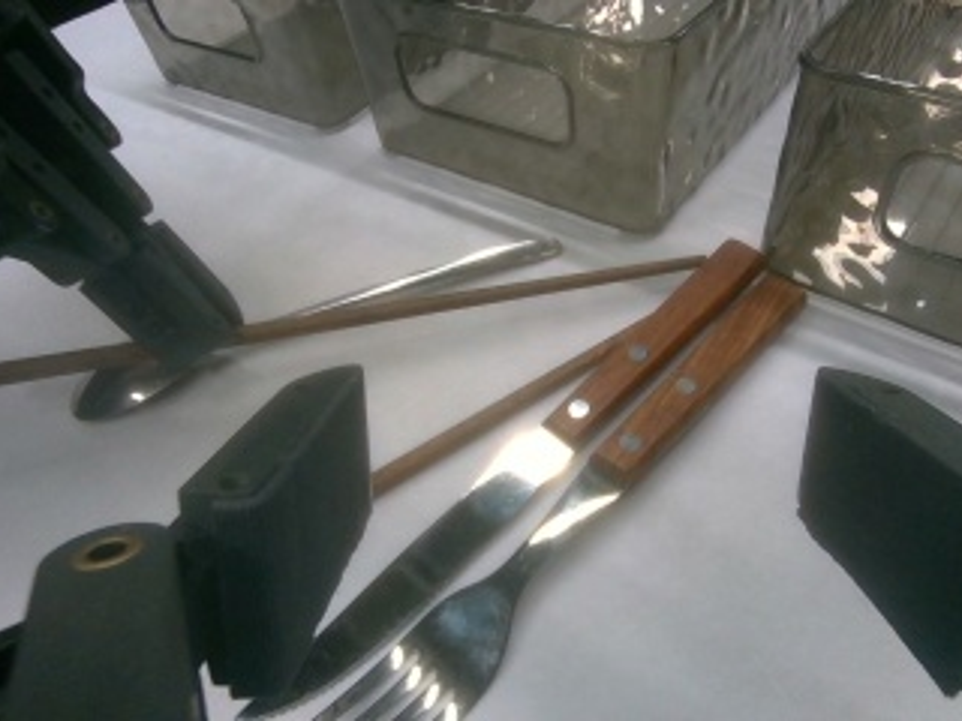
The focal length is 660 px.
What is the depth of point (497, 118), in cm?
26.4
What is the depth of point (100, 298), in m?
0.183
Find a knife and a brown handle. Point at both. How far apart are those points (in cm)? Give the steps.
Knife: pixel (536, 455), depth ≈ 19.4 cm
Brown handle: pixel (692, 386), depth ≈ 19.2 cm
Difference in the image plane ≈ 5.0 cm
Depth difference = 19.4 - 19.2 = 0.2 cm
Total distance = sqrt(difference in the image plane^2 + depth difference^2) = sqrt(5.0^2 + 0.2^2) = 5.0 cm
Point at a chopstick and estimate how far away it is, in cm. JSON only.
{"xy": [115, 352], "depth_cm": 21.2}
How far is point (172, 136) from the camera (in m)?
0.346
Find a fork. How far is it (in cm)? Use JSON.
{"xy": [431, 680], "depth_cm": 15.5}
